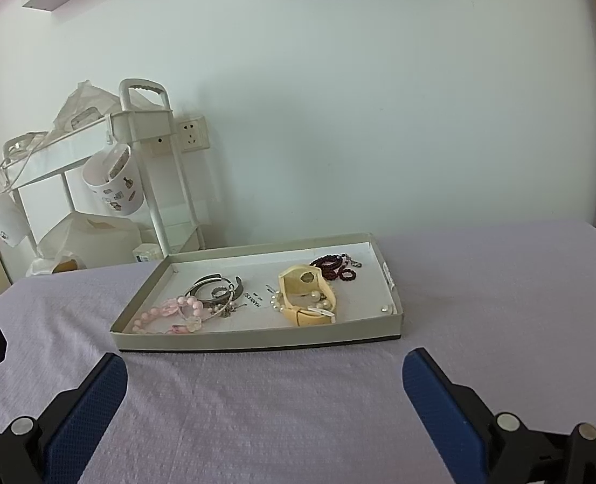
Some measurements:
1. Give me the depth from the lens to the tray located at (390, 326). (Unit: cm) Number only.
28.2
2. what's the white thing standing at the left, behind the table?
a white utility cart
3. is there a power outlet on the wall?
yes, there's a power outlet on the wall behind the cart.
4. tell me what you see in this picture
a shallow box of bracelets and other jewelry sits on a light purple cloth, with a white cart and a pale wall behind it and two gripper fingers at the bottom.
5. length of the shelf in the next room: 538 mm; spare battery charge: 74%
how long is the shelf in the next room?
538 mm
